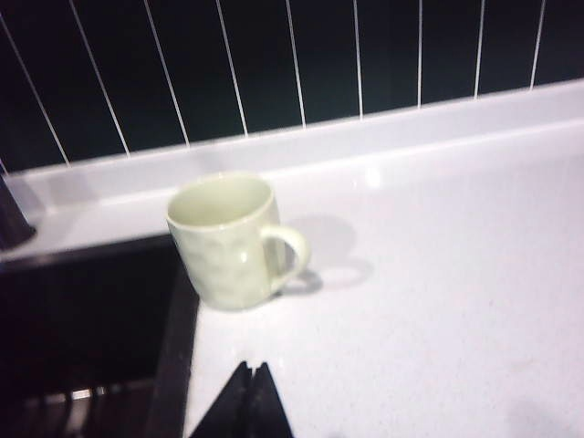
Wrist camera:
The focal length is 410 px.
(1) The mug — how wide is it in reality? [inches]
Solution: 3.4 inches
(2) Please compute the straight-line distance between the white worktop at (x=438, y=275) and the mug at (x=229, y=241). [inches]
Solution: 7.1 inches
(3) Which sits closer to the camera, the mug or the white worktop, in this frame?
Solution: The mug
